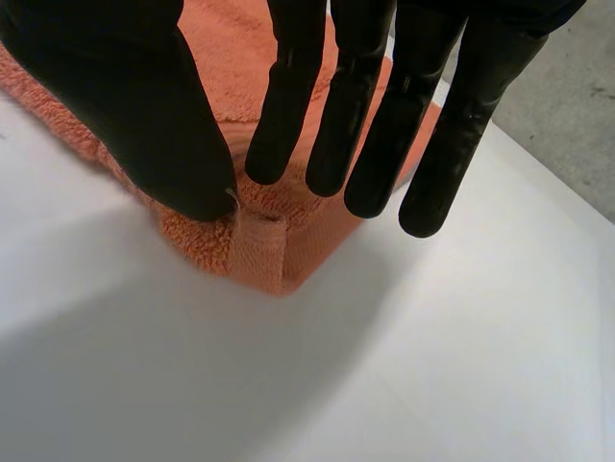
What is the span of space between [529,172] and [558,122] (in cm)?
10.0

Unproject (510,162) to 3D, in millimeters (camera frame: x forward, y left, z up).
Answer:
(469, -257, 82)

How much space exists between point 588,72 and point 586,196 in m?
0.164

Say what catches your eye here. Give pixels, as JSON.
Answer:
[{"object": "desk", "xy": [384, 366]}, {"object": "towel", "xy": [197, 242]}]

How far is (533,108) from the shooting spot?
53.1cm

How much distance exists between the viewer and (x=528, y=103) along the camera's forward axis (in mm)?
533

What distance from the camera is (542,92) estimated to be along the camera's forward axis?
0.520m

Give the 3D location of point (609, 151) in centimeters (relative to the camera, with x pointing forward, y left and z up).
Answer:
(49.6, -40.5, 10.1)

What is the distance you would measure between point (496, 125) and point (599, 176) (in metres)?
0.150

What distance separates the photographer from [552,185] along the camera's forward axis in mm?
495

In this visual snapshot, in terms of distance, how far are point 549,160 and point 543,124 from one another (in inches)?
2.02

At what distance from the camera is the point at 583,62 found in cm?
48.5

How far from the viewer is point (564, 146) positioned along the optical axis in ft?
1.716

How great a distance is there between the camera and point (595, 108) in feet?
1.615

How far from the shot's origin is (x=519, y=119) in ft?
1.789
